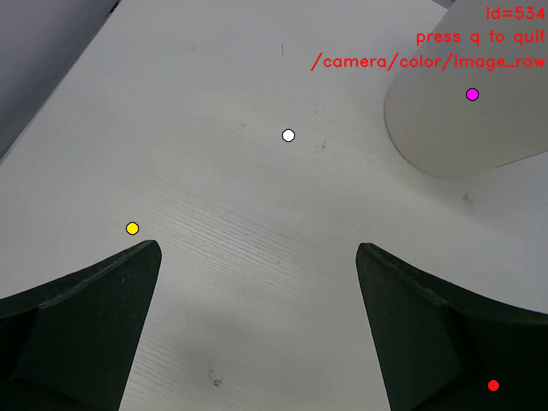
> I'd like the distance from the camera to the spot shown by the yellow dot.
0.331 m
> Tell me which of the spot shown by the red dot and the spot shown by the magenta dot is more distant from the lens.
the spot shown by the magenta dot
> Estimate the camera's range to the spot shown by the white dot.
0.379 m
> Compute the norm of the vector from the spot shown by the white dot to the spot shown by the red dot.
0.339 m
